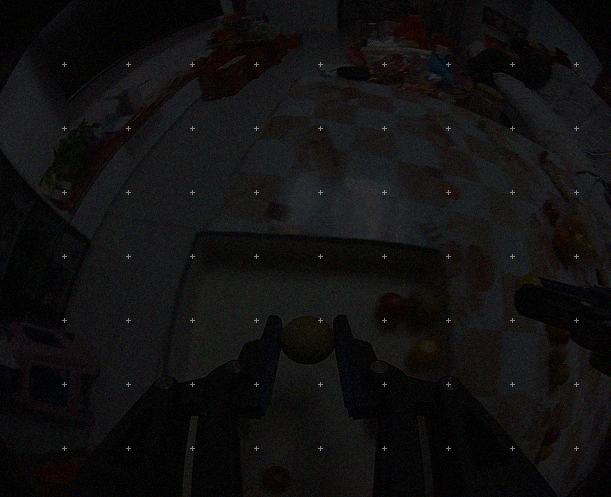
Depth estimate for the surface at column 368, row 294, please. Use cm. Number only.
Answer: 19.2
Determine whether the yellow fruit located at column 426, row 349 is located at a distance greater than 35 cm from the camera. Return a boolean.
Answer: false
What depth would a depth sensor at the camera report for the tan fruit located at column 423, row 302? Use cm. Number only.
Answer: 16.5
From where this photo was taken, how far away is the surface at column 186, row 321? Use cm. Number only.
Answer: 17.4
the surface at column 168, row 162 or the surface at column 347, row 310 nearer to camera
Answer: surface at column 347, row 310
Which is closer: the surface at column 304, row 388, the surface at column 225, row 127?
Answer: surface at column 304, row 388
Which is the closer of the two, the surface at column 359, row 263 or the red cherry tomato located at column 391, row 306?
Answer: red cherry tomato located at column 391, row 306
